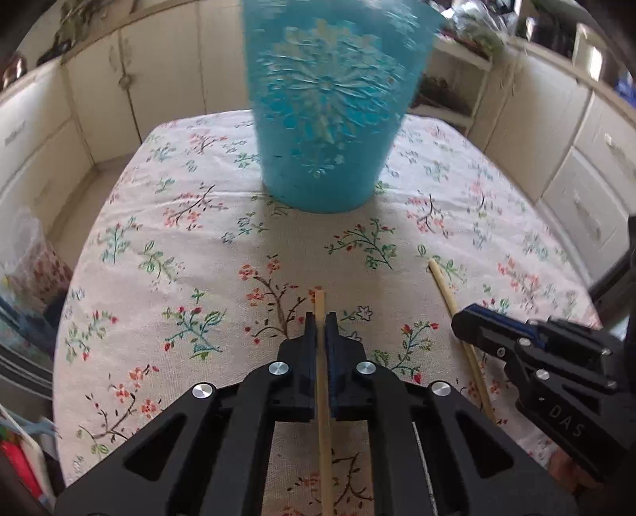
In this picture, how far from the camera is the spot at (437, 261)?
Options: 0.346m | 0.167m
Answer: 0.167m
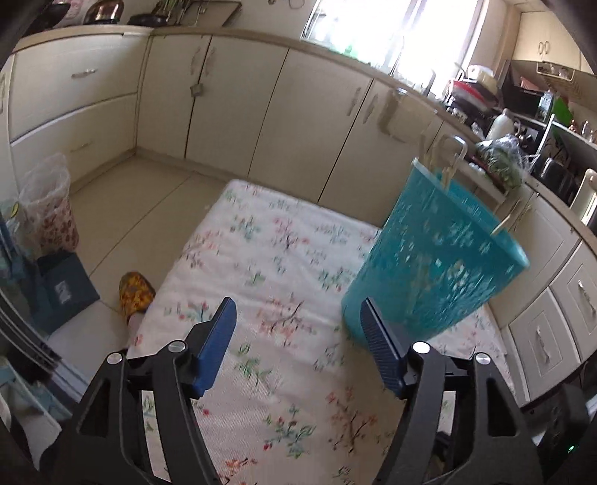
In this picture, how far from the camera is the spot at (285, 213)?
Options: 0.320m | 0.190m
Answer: 0.320m
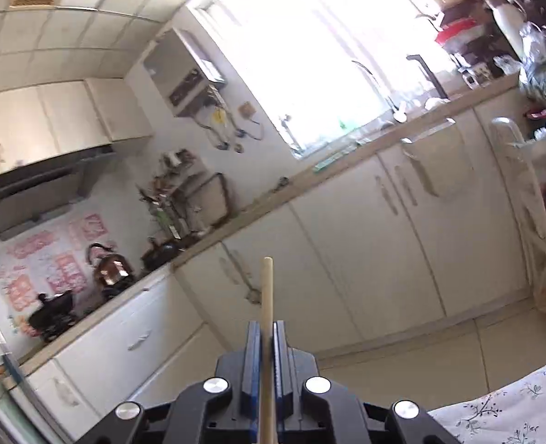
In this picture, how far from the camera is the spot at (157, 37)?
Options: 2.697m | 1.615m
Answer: 1.615m
